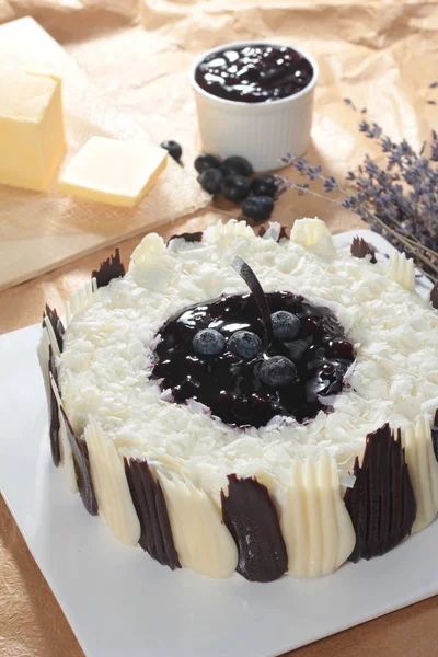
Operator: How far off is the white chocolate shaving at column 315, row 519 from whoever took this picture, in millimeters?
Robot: Around 591 mm.
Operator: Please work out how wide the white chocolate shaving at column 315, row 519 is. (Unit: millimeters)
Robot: Around 29 mm.
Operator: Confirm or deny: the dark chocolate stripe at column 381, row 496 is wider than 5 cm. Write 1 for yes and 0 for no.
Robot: 0
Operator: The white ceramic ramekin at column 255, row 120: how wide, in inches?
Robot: Around 3.0 in.
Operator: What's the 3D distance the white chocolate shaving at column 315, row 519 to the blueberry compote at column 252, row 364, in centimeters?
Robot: Around 8.0 cm.
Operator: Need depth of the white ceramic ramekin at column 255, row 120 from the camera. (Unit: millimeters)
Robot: Around 921 mm.
